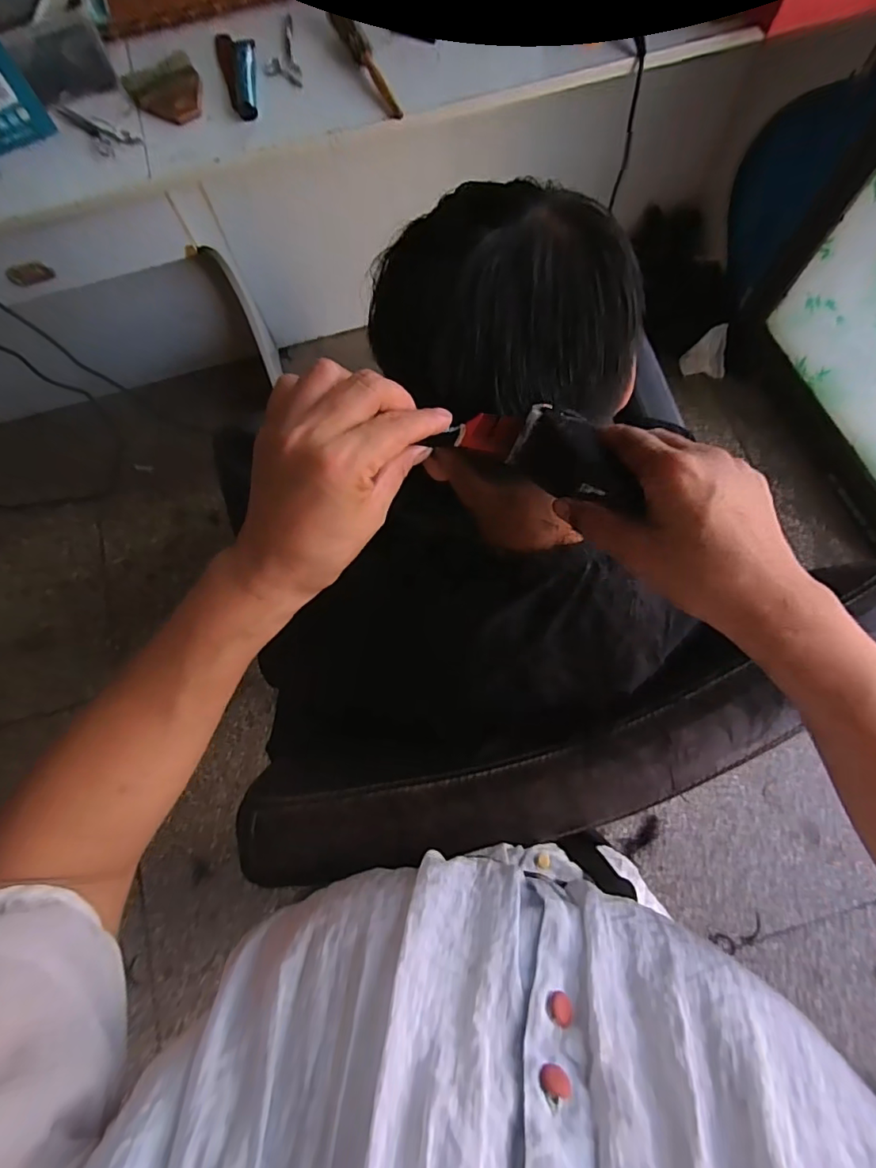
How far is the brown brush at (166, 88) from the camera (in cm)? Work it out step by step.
Edge pixels: (136, 108), (200, 78)
Actual size across the line of sight: about 11.3 cm
Size in the image = sqrt((200 - 136)^2 + (108 - 78)^2) = 71 px
Focal length: about 520 px
Distance = focal length * actual size / size in the image = 520 * 11.3 / 71 = 82.8 cm
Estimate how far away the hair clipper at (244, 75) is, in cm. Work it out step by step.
Edge pixels: (244, 38), (247, 121)
Actual size across the line of sight: about 13.2 cm
Size in the image = sqrt((247 - 244)^2 + (121 - 38)^2) = 83 px
Distance = focal length * actual size / size in the image = 520 * 13.2 / 83 = 82.7 cm
